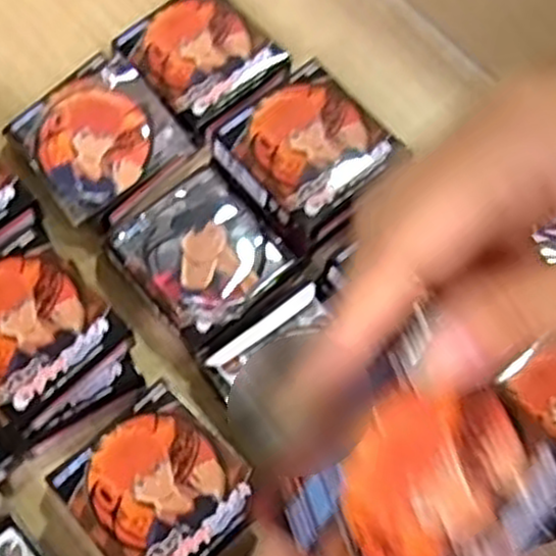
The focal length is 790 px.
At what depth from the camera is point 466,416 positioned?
20.0 centimetres

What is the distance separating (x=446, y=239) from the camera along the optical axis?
0.184m

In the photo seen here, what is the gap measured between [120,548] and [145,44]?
258mm

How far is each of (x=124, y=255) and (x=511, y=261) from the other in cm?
22.5

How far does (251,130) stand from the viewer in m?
0.382

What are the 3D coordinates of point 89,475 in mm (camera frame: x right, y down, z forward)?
(-77, 80, 309)

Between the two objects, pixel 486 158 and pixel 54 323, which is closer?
pixel 486 158

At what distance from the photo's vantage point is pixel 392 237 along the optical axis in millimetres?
190

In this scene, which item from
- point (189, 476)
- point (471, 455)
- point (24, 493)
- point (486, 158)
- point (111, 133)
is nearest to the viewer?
point (486, 158)

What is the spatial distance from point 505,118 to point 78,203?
249 millimetres

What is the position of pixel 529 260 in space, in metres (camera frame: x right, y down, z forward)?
(0.055, -0.003, 0.180)

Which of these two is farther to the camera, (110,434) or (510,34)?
(510,34)

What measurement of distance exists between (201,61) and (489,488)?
0.287 meters

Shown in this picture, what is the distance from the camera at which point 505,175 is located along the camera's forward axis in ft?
0.587

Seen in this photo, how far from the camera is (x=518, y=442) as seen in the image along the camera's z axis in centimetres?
20.7

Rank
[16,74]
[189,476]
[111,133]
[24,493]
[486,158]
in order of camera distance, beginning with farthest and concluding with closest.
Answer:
[16,74] > [111,133] > [24,493] > [189,476] > [486,158]

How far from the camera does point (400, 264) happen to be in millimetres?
188

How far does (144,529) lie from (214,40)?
0.835 feet

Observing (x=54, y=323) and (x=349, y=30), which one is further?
(x=349, y=30)

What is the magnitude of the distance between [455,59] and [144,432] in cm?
27.2

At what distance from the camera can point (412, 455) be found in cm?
19.1

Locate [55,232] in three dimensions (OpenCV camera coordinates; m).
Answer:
(-0.114, -0.023, 0.399)

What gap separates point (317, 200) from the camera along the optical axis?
37.0cm
